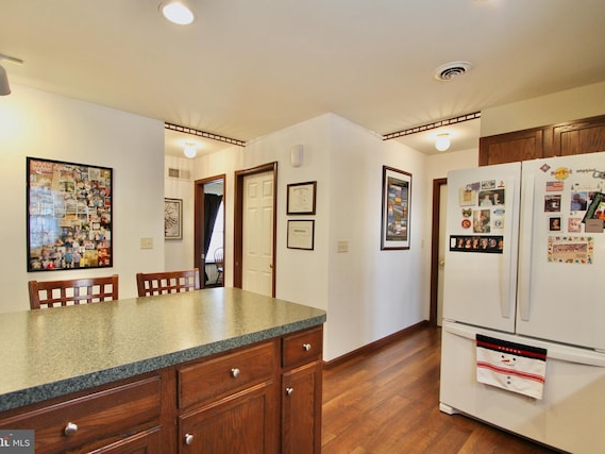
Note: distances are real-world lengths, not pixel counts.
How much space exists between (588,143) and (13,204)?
4178 mm

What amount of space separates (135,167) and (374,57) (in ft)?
7.74

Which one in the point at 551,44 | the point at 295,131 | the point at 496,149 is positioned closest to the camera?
the point at 551,44

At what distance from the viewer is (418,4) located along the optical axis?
1.51 metres

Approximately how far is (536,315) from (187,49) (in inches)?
105

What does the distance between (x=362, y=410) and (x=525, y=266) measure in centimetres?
152

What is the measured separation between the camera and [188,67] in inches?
82.9

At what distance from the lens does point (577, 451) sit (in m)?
1.81

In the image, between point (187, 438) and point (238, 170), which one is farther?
point (238, 170)

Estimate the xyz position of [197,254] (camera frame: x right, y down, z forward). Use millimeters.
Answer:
(-1621, 424, 4811)

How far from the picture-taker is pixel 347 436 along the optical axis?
2.05m

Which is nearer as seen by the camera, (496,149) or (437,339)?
(496,149)

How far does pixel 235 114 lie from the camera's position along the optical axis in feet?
9.71

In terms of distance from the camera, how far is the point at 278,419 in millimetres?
1333

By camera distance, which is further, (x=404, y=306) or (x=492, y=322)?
(x=404, y=306)

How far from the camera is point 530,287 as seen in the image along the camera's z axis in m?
1.94

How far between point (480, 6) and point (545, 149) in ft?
4.21

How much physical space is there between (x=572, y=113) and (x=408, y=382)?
99.0 inches

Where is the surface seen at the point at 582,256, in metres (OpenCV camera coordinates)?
(1.59, 0.17, 1.80)

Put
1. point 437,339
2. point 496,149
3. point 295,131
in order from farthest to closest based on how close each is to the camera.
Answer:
point 437,339, point 295,131, point 496,149

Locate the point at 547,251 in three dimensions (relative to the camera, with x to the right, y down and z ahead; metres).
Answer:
(1.48, 0.15, 1.91)

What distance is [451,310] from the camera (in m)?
2.31

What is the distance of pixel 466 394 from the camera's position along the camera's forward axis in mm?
2208
